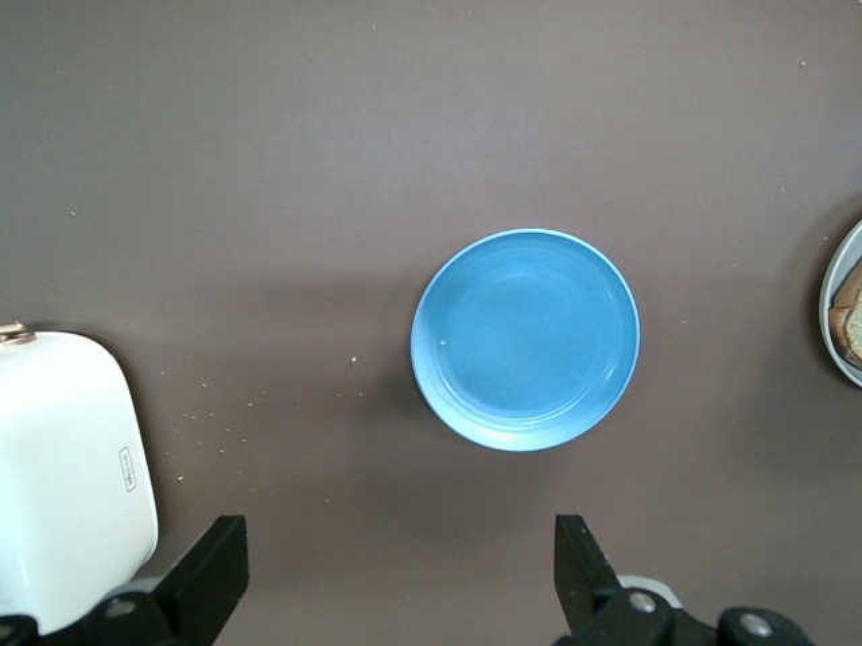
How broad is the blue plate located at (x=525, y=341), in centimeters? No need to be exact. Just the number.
20
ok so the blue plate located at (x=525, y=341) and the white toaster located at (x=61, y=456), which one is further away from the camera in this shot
blue plate
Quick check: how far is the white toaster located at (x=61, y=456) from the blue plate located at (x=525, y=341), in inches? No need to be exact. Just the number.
14
